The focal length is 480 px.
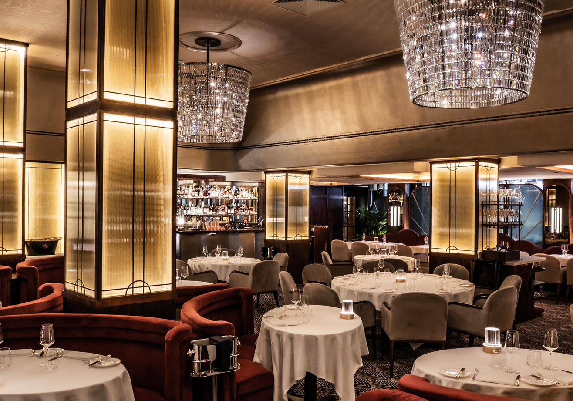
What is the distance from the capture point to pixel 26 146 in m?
8.76

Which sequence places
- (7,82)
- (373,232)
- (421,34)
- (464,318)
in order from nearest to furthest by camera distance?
(421,34) → (464,318) → (7,82) → (373,232)

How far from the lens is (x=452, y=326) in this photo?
587 centimetres

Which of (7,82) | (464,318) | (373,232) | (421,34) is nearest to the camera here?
(421,34)

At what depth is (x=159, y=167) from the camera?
13.7ft

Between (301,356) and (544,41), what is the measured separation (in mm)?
5355

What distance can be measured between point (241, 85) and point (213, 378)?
3.78 meters

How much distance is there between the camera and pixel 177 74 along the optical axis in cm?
440

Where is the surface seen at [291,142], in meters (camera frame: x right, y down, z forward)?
(0.11, -1.33, 11.03)

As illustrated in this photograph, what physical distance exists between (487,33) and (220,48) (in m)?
5.12

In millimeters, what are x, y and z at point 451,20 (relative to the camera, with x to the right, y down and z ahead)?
(951, -1035, 2769)

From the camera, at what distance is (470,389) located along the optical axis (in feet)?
9.48

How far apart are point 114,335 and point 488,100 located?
3.23m

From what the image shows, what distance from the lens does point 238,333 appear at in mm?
4972

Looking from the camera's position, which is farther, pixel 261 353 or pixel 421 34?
pixel 261 353

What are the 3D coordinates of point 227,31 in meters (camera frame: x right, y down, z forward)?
(-0.80, -2.28, 6.49)

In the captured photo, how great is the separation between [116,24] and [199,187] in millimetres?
10437

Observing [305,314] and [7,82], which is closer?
[305,314]

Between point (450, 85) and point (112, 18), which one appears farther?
point (112, 18)

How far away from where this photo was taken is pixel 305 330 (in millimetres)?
4179

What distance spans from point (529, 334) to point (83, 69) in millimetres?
7256

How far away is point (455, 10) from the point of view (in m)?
2.74

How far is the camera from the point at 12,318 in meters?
3.48
